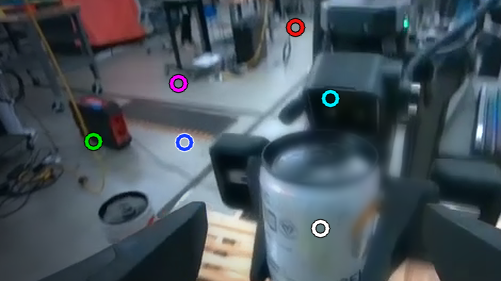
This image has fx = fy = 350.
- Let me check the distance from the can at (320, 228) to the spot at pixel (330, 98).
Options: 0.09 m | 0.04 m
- 0.09 m
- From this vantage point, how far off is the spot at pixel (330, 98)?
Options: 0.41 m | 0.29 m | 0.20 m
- 0.20 m
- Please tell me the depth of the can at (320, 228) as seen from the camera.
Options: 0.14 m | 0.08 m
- 0.14 m
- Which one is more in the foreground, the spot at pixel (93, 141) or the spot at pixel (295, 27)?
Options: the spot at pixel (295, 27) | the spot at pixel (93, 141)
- the spot at pixel (93, 141)
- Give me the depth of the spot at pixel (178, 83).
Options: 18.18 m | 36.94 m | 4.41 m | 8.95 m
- 4.41 m
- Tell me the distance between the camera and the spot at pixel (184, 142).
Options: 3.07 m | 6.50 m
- 3.07 m
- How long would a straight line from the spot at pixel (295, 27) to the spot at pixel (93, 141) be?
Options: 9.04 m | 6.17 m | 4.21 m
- 4.21 m
